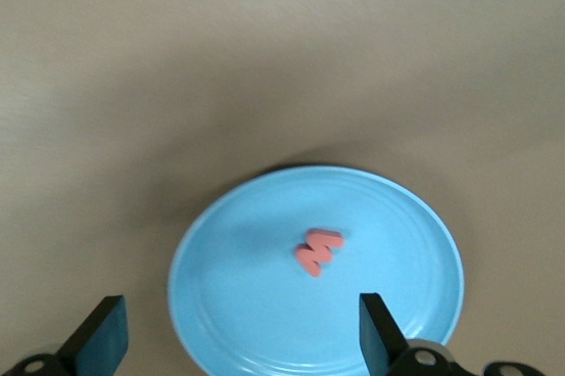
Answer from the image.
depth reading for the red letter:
10.6 inches
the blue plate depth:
11.8 inches
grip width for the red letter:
1.3 inches
